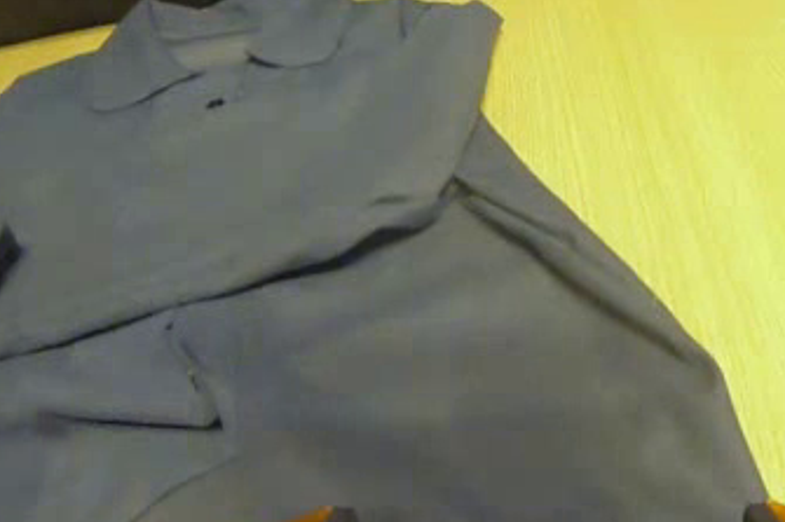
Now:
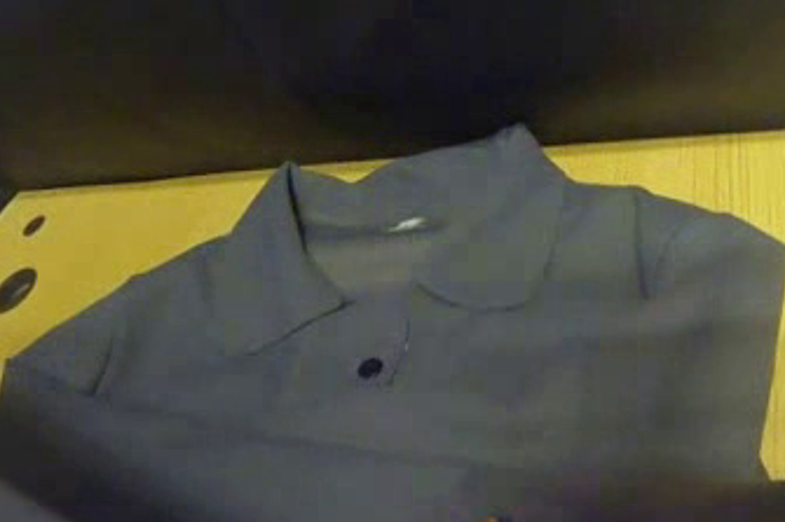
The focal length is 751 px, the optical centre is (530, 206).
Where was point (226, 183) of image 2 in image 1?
[75, 36]
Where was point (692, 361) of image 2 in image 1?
[433, 61]
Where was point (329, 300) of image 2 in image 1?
[181, 74]
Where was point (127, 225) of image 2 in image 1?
[0, 71]
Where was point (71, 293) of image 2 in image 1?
out of view
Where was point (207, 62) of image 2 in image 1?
out of view
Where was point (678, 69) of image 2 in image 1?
out of view
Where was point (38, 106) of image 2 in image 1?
out of view
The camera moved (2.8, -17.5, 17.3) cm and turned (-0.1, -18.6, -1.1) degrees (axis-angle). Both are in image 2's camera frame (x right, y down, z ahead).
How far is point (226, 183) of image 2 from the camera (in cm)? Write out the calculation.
Same point in image 1: (75, 36)
Lens distortion: too large to triangulate
Depth by eye ~ 54.5 cm
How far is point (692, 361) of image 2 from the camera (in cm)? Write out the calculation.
Same point in image 1: (433, 61)
Lens distortion: too large to triangulate
Depth by eye ~ 28.7 cm
